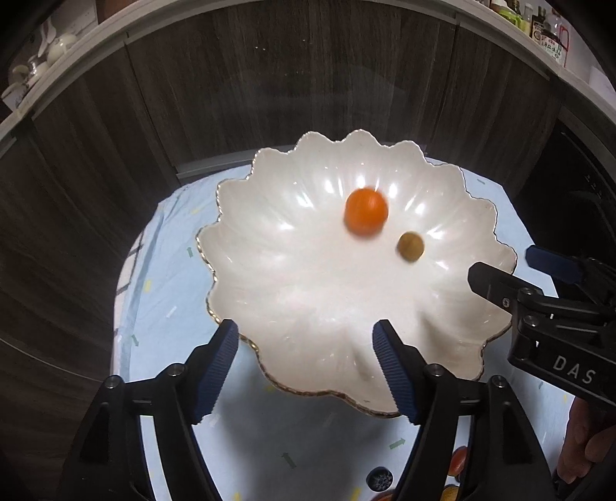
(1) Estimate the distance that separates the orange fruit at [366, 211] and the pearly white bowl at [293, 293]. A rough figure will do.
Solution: 0.10 meters
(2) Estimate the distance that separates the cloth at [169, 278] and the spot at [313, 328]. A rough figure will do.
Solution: 0.16 meters
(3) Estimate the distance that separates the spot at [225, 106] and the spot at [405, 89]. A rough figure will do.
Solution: 0.34 meters
